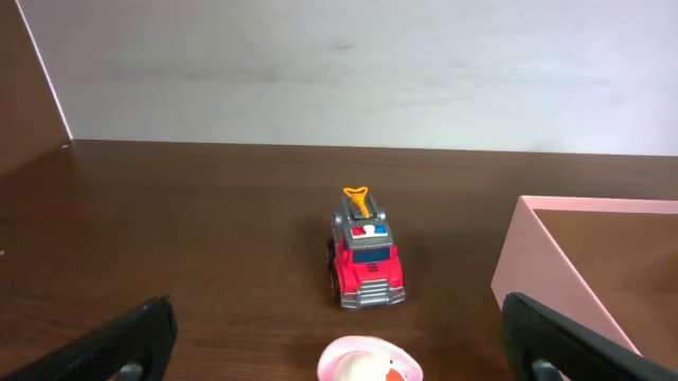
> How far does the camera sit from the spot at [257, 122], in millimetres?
roughly 615 millimetres
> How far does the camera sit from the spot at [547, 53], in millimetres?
roughly 528 millimetres
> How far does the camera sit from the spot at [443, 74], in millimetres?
roughly 554 millimetres
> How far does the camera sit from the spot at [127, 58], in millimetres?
roughly 580 millimetres
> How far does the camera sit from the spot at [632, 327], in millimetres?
roughly 286 millimetres
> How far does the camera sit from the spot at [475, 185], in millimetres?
roughly 499 millimetres
